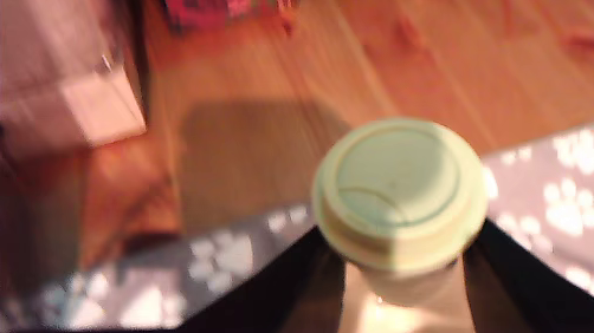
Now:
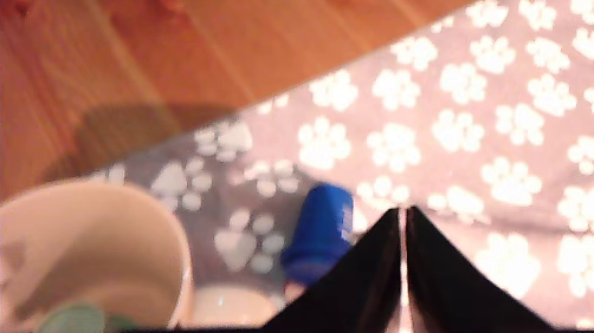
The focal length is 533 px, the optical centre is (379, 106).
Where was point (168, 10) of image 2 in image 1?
[413, 45]
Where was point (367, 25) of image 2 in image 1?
out of view
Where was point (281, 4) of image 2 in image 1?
[518, 51]
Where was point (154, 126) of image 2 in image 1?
hidden
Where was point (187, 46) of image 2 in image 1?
[431, 83]
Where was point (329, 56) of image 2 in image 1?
[570, 112]
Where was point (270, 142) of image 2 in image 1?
[515, 194]
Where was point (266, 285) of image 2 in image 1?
out of view
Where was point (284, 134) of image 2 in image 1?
[529, 188]
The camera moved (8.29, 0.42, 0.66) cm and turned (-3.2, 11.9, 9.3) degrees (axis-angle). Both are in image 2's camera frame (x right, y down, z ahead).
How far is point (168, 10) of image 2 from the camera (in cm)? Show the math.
In image 1: (413, 45)
Lens distortion: small
Corrected for the turn = (413, 45) rotated by (3.2, -11.9, -9.3) degrees = (289, 18)
Parallax in x = 289 - 168 = 121 px
Pixels from centre = 289 - 379 = -90 px
Depth = (focal length * move right - pixels from centre * move ahead) / parallax = (533 * 8.29 - (-90) * 0.66) / 121 = (4418.57 - (-59.4)) / 121 = 4477.97 / 121 = 37.0 cm
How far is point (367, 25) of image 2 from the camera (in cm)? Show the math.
In image 1: out of view, so can't triangulate
Depth ~ 39.2 cm
